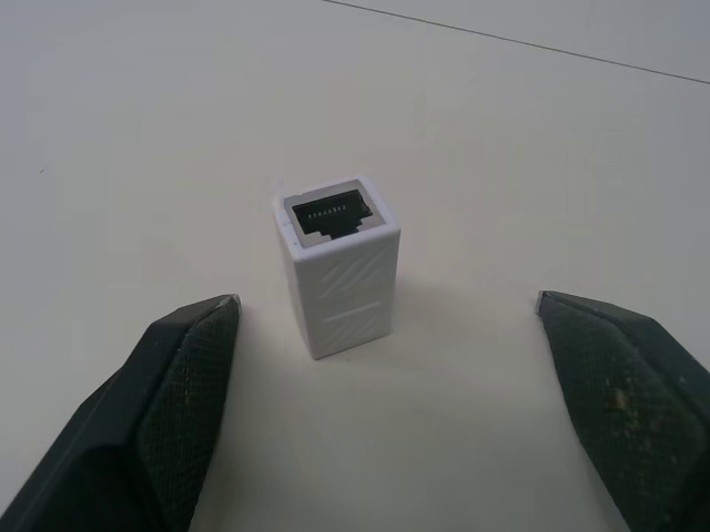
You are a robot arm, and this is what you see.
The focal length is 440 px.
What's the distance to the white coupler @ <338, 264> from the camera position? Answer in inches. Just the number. 3.2
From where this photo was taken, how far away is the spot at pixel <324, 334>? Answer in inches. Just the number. 3.6
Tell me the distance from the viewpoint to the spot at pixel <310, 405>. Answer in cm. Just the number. 9.2
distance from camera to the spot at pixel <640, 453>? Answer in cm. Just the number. 6.4
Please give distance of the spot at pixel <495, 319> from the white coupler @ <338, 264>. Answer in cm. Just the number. 4.4
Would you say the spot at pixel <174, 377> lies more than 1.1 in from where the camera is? yes
